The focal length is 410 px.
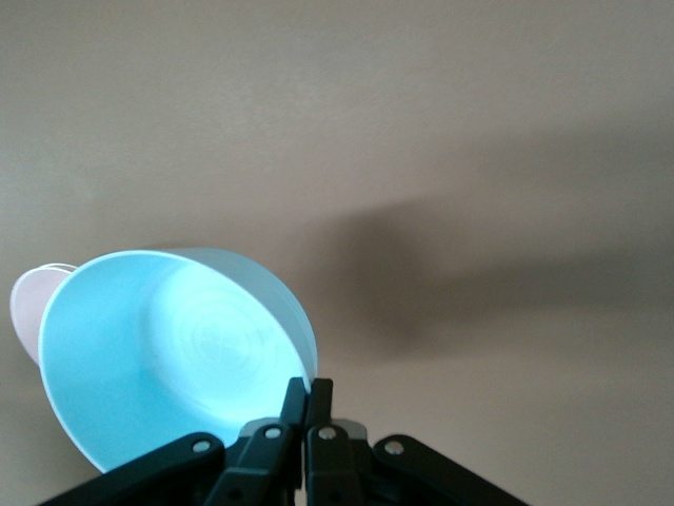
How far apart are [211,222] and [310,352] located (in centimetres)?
19.9

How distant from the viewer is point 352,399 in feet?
1.114

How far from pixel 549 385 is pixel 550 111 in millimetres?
189

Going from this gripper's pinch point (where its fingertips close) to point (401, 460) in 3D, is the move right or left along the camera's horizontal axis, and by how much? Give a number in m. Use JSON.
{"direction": "right", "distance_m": 0.027}

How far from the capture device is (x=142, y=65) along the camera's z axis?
0.298 meters

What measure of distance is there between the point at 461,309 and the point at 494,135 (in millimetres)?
120

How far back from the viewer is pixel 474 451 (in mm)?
325

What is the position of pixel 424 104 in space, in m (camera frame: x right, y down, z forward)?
(0.054, -0.095, 0.258)

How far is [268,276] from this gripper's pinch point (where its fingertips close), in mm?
54

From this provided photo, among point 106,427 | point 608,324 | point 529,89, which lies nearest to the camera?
point 106,427

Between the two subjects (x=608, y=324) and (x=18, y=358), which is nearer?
(x=608, y=324)

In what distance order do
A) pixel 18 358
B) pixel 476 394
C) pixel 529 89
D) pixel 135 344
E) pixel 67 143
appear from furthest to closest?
pixel 18 358, pixel 67 143, pixel 476 394, pixel 529 89, pixel 135 344

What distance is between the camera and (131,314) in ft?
0.623

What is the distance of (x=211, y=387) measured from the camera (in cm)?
20.1

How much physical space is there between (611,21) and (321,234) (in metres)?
0.213

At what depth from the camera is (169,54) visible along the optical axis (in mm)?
290

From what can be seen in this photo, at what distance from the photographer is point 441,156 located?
0.264 meters

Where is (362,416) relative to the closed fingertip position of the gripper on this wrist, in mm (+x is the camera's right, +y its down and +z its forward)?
(30, 77, 179)

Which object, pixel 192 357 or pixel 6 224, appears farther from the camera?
pixel 6 224

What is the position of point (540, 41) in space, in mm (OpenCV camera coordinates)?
(115, -122, 232)

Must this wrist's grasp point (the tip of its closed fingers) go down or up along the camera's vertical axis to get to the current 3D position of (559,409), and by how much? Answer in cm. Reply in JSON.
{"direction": "down", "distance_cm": 5.3}

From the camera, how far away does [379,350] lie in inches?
12.57

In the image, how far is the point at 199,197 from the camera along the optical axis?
0.319m

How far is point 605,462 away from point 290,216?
0.296 m

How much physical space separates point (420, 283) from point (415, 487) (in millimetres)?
204

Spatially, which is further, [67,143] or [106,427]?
[67,143]

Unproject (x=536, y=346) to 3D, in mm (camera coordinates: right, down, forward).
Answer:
(139, 65, 286)
